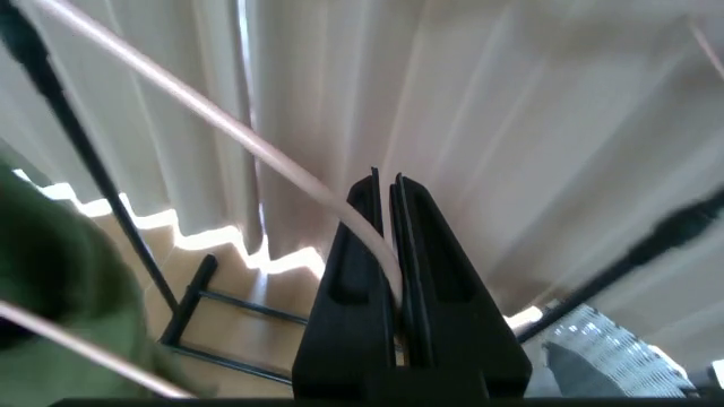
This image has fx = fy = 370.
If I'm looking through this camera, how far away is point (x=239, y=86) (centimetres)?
64.0 cm
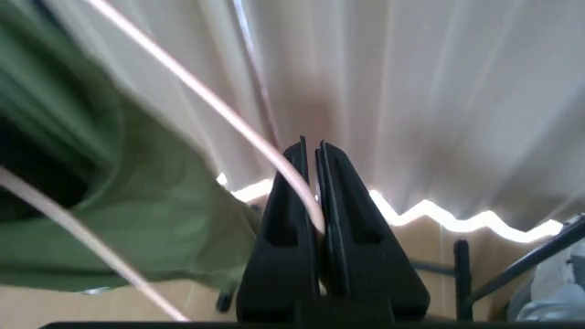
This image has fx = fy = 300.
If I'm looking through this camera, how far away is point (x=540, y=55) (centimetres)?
52.9 cm
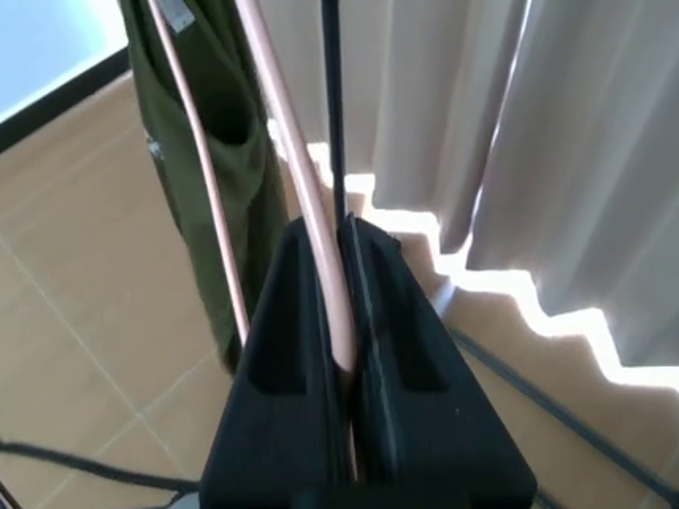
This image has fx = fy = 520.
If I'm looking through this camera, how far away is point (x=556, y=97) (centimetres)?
76.1 cm
